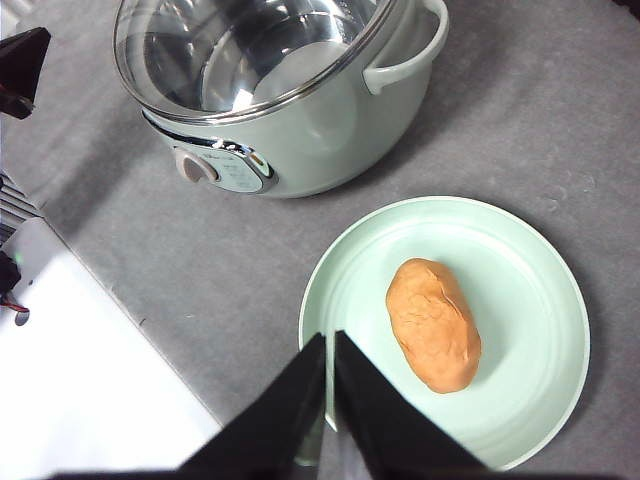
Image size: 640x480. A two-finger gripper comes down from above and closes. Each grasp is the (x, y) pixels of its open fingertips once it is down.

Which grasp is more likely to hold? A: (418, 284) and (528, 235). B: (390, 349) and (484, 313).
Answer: B

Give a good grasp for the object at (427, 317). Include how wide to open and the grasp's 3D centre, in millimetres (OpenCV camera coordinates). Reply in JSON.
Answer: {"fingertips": [[383, 343], [485, 307]], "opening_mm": 77, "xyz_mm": [75, 63, 326]}

